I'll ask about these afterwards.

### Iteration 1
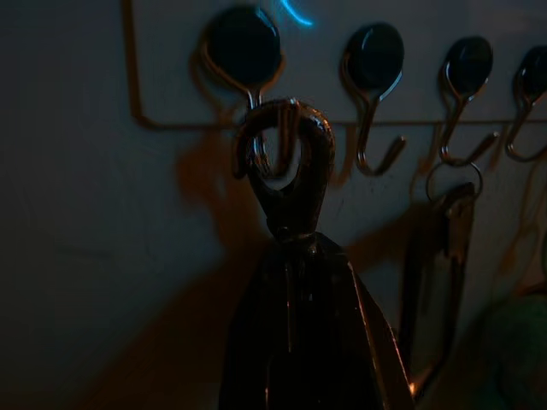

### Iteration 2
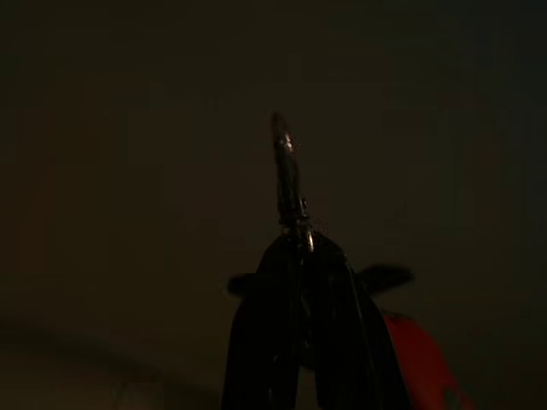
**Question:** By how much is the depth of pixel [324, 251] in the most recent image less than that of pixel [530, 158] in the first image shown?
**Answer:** 7 cm

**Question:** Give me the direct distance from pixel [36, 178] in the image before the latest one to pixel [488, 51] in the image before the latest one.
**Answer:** 14 cm

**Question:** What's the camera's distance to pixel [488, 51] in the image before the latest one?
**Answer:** 12 cm

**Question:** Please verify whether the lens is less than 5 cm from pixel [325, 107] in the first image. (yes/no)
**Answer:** No

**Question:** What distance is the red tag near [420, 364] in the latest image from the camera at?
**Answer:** 11 cm

